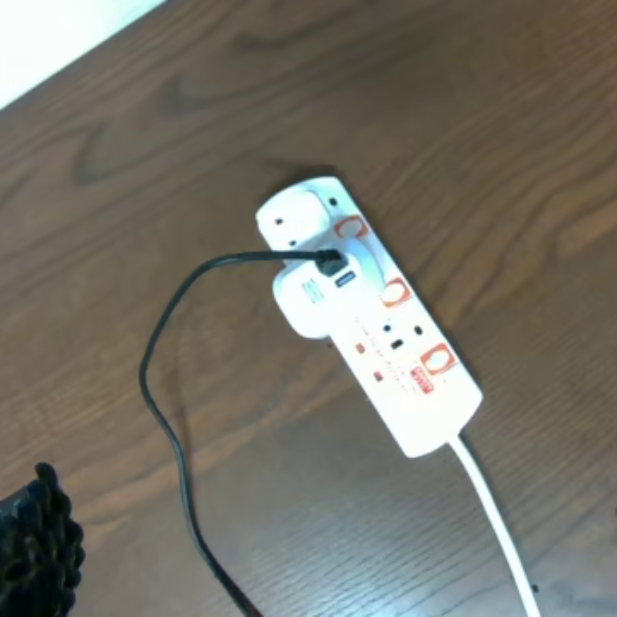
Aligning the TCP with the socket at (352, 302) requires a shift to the right.
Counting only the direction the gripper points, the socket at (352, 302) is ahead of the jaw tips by 250 mm.
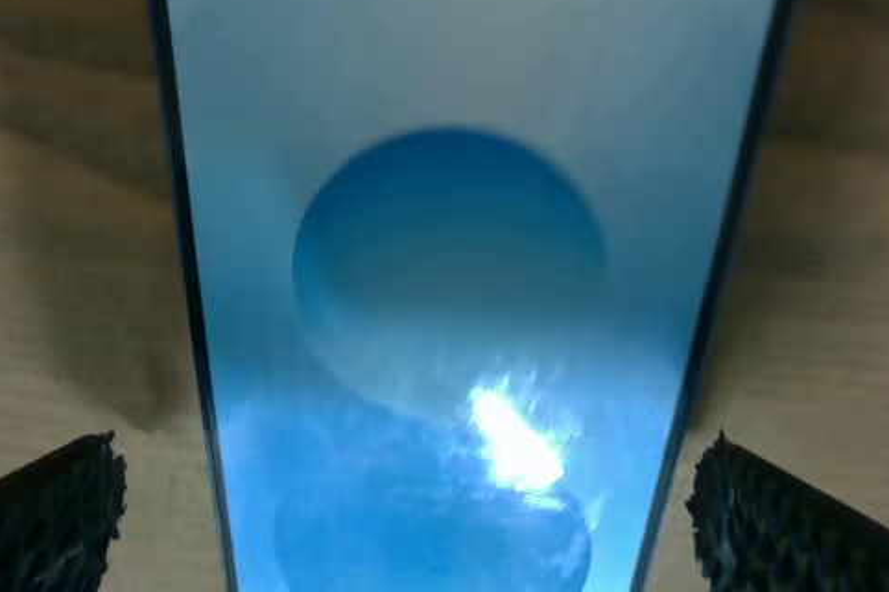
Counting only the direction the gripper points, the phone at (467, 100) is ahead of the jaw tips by 6 mm.
